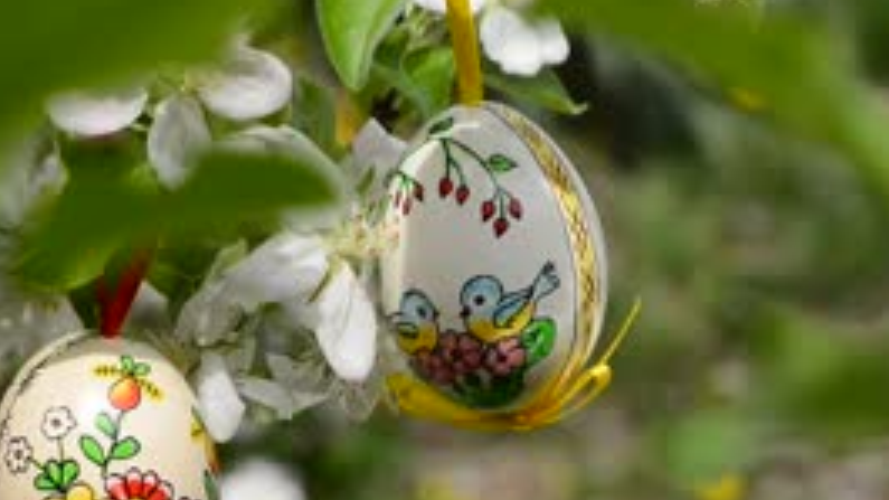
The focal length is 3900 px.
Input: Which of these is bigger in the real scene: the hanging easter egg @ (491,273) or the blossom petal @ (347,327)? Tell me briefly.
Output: The hanging easter egg, in real size.
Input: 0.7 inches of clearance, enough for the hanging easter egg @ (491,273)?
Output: No.
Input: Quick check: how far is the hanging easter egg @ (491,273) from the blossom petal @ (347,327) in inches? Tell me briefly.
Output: That's roughly 2.2 inches.
